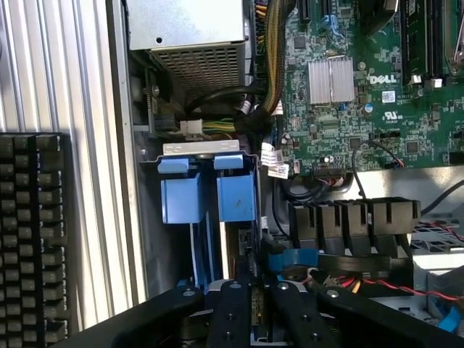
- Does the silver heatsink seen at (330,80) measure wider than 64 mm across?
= Nope.
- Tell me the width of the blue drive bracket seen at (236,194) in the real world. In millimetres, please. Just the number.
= 22
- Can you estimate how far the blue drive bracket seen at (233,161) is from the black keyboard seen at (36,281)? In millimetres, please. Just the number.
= 293
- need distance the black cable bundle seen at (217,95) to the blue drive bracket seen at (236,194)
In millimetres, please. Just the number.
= 91
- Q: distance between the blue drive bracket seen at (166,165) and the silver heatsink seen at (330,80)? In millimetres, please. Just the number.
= 202
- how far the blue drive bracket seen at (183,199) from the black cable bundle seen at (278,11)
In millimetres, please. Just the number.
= 158
